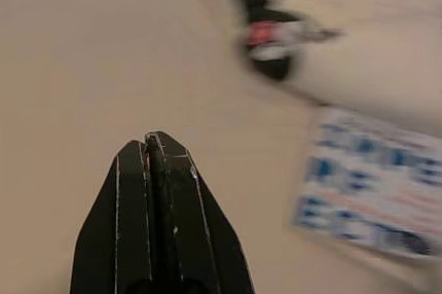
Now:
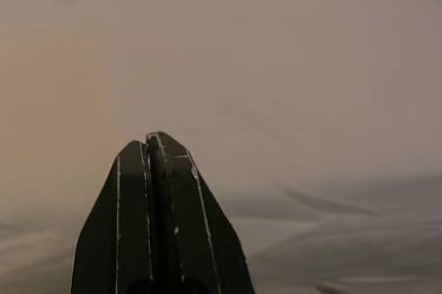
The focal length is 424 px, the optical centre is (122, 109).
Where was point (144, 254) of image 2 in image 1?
on the gripper
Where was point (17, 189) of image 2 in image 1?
out of view
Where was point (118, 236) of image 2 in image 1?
on the gripper
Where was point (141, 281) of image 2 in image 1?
on the gripper
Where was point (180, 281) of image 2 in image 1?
on the gripper
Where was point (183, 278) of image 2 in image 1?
on the gripper
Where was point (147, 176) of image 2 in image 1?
on the gripper
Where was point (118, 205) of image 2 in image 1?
on the gripper
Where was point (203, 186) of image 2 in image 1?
on the gripper
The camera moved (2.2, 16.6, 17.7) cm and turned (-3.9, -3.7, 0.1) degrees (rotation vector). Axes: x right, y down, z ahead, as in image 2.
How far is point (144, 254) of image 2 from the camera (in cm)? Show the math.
Match in image 1: it moves with the camera, so can't triangulate
Depth: about 7.0 cm
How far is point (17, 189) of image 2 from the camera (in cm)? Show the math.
Match in image 1: out of view, so can't triangulate
Depth: about 21.3 cm
